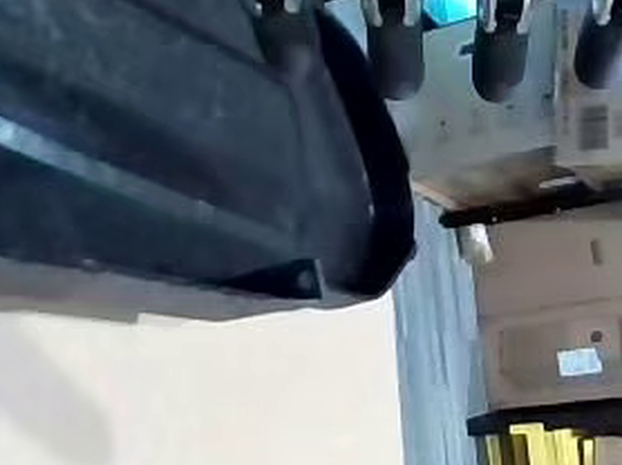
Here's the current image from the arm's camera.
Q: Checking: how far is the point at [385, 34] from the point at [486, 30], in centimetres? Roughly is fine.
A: 4
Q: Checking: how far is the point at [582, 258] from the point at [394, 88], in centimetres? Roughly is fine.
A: 151
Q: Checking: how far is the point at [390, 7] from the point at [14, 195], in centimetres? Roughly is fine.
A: 11
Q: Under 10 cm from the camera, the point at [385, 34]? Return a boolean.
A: false
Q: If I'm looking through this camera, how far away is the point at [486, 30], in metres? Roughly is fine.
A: 0.19
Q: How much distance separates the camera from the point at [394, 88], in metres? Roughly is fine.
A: 0.19
